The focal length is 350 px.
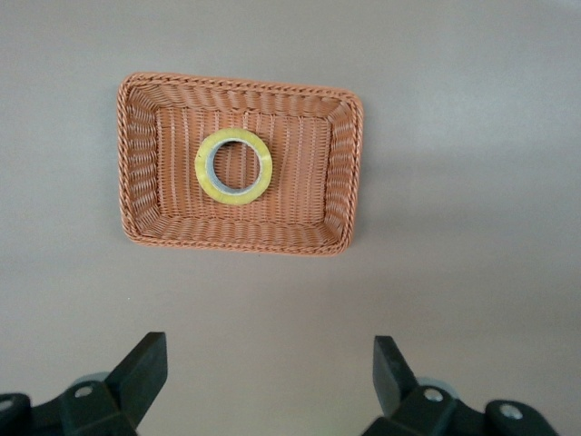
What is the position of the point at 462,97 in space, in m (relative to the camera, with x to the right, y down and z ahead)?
(0.274, -0.201, 0.566)

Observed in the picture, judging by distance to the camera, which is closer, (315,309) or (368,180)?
(368,180)

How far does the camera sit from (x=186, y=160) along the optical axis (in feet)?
1.839

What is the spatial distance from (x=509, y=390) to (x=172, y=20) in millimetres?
888

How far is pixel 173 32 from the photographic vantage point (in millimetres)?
523

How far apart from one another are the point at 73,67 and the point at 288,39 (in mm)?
326

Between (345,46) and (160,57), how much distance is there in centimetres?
28.3

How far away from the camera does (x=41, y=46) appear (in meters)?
0.517

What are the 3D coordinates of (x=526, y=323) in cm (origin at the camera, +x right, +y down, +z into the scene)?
(43.8, 19.2, 65.6)

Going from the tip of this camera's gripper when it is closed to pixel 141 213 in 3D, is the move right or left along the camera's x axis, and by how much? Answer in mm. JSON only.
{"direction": "left", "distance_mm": 224}

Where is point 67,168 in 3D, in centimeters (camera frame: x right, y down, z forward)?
(-35.8, -8.5, 55.3)

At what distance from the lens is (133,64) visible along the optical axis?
529 mm

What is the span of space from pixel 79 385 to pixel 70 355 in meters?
0.633

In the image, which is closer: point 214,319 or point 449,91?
point 449,91

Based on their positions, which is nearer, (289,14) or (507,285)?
(289,14)

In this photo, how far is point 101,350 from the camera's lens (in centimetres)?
61.8

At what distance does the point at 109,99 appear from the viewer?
0.537 metres

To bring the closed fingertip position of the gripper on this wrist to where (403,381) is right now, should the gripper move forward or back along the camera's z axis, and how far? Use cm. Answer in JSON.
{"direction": "back", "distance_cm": 4.9}

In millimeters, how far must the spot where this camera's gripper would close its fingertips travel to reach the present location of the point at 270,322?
476

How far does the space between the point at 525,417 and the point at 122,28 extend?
0.630 metres

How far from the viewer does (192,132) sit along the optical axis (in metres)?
0.552

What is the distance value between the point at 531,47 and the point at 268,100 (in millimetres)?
430

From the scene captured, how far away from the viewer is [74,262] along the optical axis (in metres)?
0.584

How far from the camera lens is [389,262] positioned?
2.020ft

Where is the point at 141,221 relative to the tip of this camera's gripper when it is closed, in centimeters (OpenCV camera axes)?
(-22.3, -6.3, 37.3)
